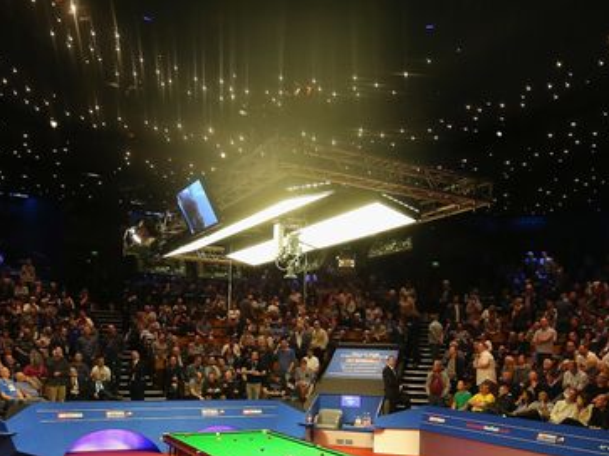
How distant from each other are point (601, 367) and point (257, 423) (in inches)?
246

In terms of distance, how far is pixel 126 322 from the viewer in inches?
771

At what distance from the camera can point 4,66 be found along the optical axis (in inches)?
450

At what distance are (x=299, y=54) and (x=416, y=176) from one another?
508 cm

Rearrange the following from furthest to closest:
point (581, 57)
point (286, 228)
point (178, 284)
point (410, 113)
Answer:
point (178, 284)
point (410, 113)
point (581, 57)
point (286, 228)

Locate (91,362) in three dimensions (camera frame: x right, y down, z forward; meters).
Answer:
(-4.81, 3.05, 14.42)

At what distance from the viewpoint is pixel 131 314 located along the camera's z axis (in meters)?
19.5

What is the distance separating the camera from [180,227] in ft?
38.3

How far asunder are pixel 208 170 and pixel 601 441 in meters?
11.3

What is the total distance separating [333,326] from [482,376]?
5.24 m

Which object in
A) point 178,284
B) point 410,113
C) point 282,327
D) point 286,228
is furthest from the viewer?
point 178,284

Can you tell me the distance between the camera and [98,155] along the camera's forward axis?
16680 millimetres

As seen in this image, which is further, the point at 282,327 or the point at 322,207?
the point at 282,327

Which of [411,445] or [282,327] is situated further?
[282,327]

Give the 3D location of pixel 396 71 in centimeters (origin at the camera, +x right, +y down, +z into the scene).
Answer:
(160, -273, 1184)

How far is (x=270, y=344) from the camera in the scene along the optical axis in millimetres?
15737

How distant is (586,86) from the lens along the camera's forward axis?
1253 cm

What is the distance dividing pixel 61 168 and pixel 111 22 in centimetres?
977

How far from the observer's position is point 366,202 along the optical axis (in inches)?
228

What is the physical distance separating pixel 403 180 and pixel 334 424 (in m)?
5.44

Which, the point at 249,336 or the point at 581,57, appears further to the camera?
the point at 249,336

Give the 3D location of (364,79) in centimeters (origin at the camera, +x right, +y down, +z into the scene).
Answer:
(106, -263, 1200)

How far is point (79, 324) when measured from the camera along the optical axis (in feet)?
51.1
